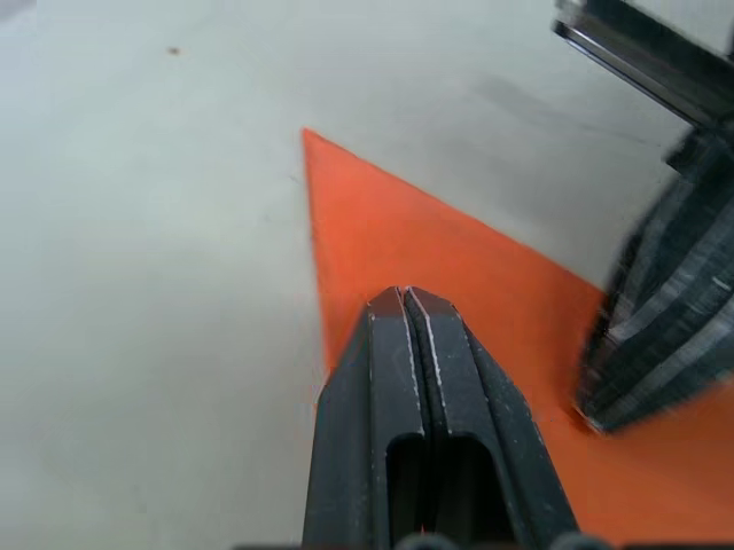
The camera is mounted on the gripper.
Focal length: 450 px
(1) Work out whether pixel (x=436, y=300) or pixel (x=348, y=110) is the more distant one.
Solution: pixel (x=348, y=110)
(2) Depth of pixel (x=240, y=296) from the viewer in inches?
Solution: 4.3 inches
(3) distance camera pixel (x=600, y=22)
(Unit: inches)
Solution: 4.2 inches
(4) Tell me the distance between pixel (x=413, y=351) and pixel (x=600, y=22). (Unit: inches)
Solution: 3.8 inches
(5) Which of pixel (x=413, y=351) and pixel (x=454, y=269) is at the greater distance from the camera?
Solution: pixel (x=454, y=269)
